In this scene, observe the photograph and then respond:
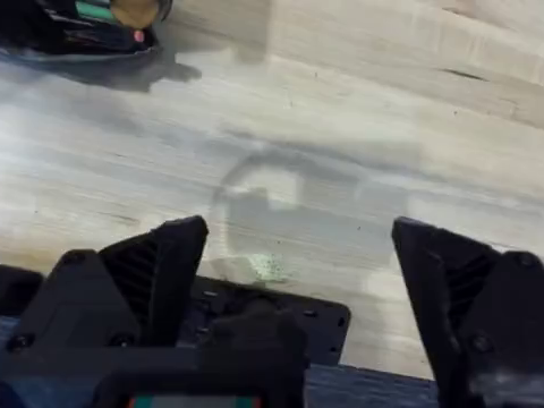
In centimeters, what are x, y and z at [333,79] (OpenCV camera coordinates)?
(6.5, -12.9, 42.6)

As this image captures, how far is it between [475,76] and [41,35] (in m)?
0.42

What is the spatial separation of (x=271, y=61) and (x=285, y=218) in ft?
0.53

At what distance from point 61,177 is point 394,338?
1.303ft

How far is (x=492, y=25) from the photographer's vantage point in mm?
427

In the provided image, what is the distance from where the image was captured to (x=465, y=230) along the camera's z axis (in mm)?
459

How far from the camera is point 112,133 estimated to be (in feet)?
1.39

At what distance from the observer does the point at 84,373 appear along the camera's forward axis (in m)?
0.10

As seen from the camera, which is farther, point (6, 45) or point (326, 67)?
point (326, 67)

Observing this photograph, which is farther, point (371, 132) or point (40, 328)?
point (371, 132)

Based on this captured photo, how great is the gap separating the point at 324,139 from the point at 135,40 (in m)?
0.20

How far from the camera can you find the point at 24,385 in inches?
4.13

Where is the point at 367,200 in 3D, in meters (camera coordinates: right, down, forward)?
(0.105, -0.004, 0.447)

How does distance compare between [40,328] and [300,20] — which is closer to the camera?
[40,328]

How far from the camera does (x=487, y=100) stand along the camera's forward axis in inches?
17.26

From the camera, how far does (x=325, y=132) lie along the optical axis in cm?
43.4

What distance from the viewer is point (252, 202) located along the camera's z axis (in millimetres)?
440

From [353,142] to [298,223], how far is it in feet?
0.34

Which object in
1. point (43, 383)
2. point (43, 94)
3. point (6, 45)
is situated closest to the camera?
point (43, 383)

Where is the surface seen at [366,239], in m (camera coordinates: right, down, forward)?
(0.105, 0.039, 0.453)

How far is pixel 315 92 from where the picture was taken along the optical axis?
427mm

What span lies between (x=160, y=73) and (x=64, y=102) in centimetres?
9.7

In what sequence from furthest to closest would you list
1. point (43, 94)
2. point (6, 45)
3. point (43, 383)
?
point (43, 94)
point (6, 45)
point (43, 383)
